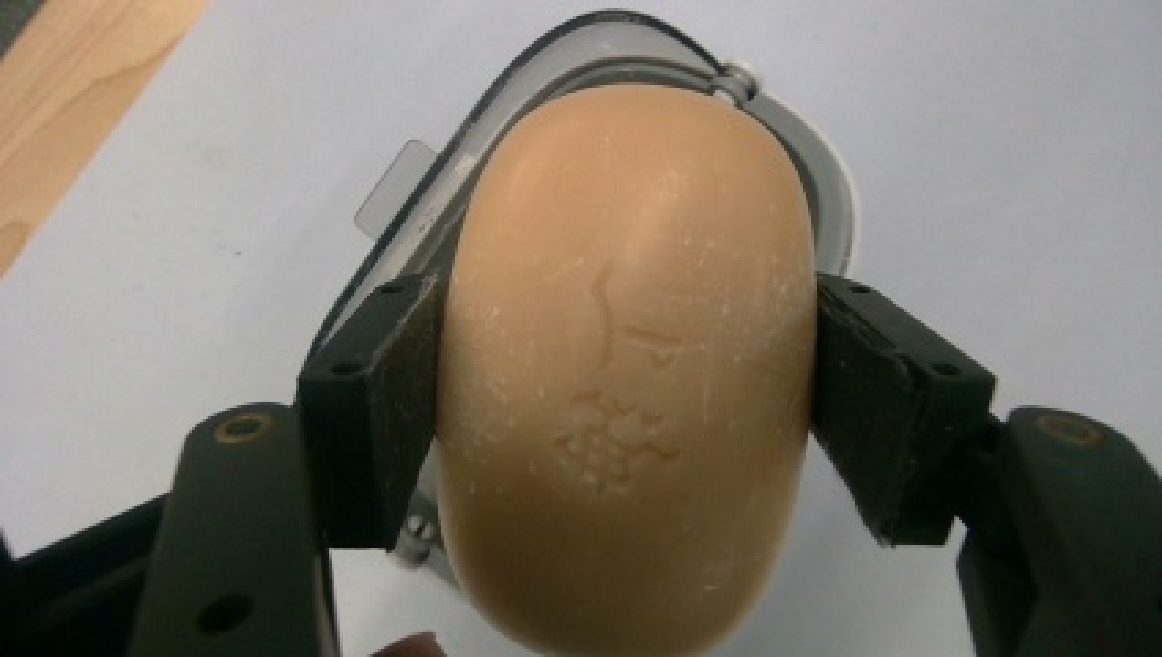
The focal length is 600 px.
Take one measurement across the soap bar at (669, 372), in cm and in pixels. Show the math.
Physical size ≈ 5.7 cm
Opposite edges: (442, 360), (809, 380)
Size in the image = sqrt((809 - 442)^2 + (380 - 360)^2) = 368 px
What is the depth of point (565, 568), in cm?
8.4
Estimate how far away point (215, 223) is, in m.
0.180
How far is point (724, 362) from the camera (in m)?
0.082
